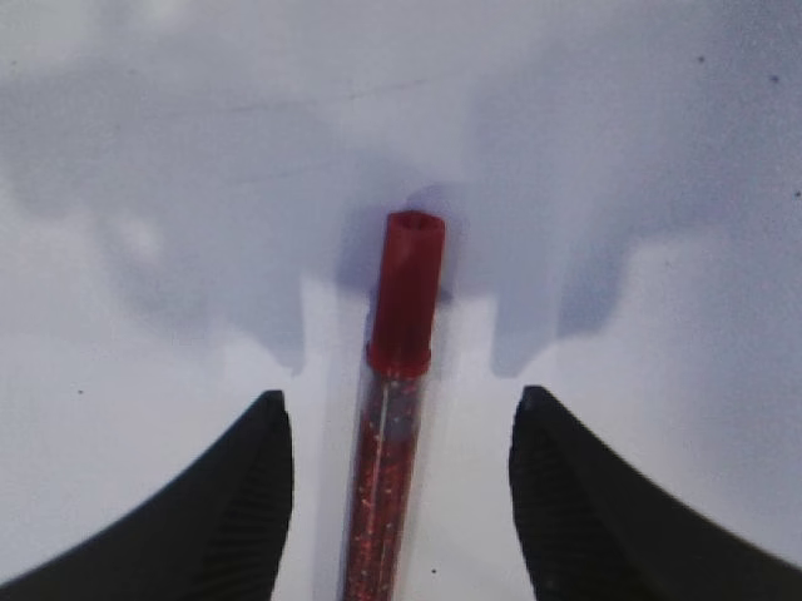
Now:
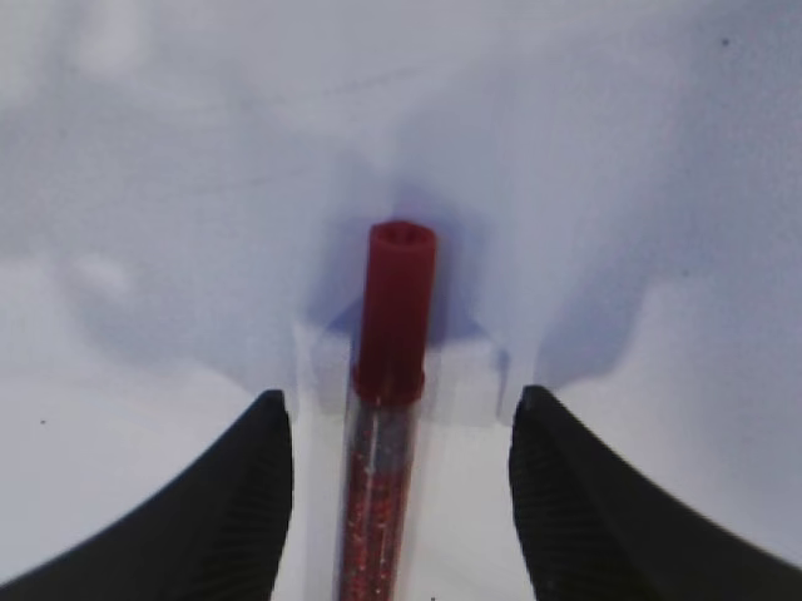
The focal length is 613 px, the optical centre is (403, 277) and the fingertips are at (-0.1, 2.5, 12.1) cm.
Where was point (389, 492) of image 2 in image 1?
[396, 458]
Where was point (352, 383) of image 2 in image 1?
[366, 356]
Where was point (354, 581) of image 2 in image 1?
[362, 545]
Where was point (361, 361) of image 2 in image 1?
[374, 337]
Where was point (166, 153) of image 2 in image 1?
[201, 144]
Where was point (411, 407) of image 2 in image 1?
[419, 379]
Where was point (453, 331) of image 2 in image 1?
[460, 293]
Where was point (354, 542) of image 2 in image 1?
[362, 508]
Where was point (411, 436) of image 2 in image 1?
[419, 404]
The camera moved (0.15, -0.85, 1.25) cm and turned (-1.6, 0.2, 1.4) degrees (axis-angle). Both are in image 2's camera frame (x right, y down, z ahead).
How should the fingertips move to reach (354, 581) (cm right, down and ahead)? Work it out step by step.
In image 1: (362, 545)
Lens distortion: small
Corrected for the turn = (362, 545) rotated by (1.6, -0.2, -1.4) degrees = (367, 526)
Shift in y = 526 - 581 = -55 px
Pixels from centre = 526 - 277 = 249 px
Depth = (focal length * move down - pixels from centre * move ahead) / shift = (613 * (-0.85) - 249 * 1.25) / (-55) = (-521.05 - 311.25) / (-55) = -832.3 / (-55) = 15.1 cm
Right of the camera = (x - centre x) * depth / focal length = (354 - 403) * 15.1 / 613 = -1.2 cm
Down from the camera = (y - centre y) * depth / focal length = (581 - 277) * 15.1 / 613 = 7.5 cm
From the fingertips = (right, down, depth) - fingertips = (-1.2, 7.5, 15.1) - (-0.1, 2.5, 12.1) = (-1.1, 5.0, 3.0) cm
If I closed now, would that point be between the fingertips? no
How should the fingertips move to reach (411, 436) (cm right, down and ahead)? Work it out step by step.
In image 1: (419, 404)
Lens distortion: small
Corrected for the turn = (419, 404) rotated by (1.6, -0.2, -1.4) degrees = (420, 386)
Shift in y = 386 - 436 = -50 px
Pixels from centre = 386 - 277 = 109 px
Depth = (focal length * move down - pixels from centre * move ahead) / shift = (613 * (-0.85) - 109 * 1.25) / (-50) = (-521.05 - 136.25) / (-50) = -657.3 / (-50) = 13.1 cm
Right of the camera = (x - centre x) * depth / focal length = (411 - 403) * 13.1 / 613 = 0.2 cm
Down from the camera = (y - centre y) * depth / focal length = (436 - 277) * 13.1 / 613 = 3.4 cm
From the fingertips = (right, down, depth) - fingertips = (0.2, 3.4, 13.1) - (-0.1, 2.5, 12.1) = (0.3, 0.9, 1.0) cm
If I closed now, would that point be between the fingertips? maybe
